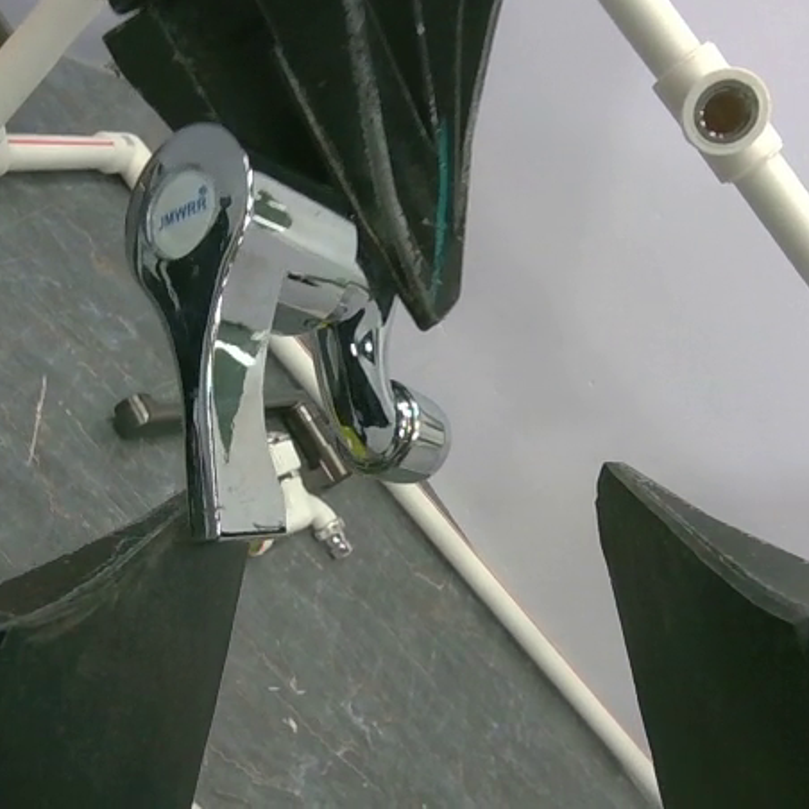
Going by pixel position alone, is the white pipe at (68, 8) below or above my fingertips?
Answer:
above
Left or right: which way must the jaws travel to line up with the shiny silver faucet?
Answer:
left
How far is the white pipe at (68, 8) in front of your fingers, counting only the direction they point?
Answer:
33.9 cm
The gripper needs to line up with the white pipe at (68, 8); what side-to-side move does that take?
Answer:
left by 20.4 cm
